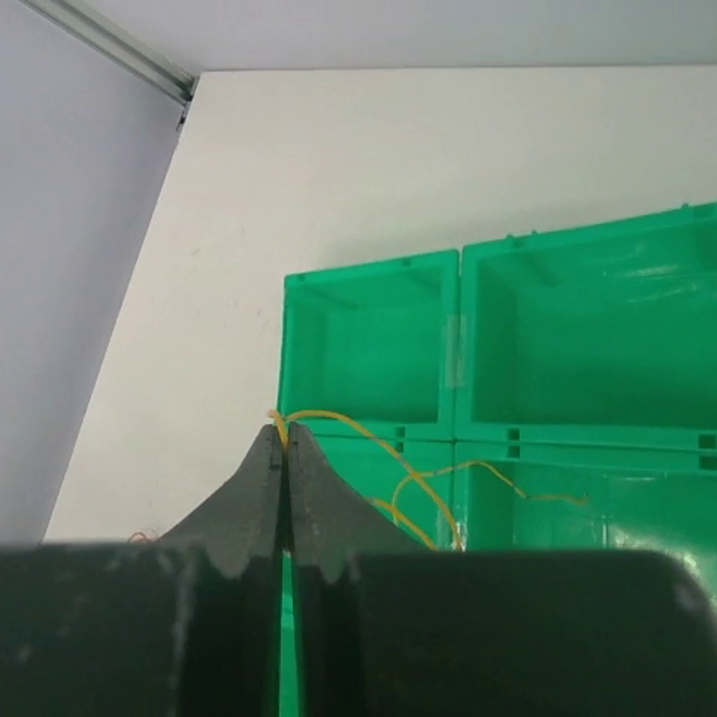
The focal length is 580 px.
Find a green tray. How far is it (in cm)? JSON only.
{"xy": [620, 332], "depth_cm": 36.2}
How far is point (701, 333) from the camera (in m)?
0.336
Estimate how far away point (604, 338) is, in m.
0.367
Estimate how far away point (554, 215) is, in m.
0.406
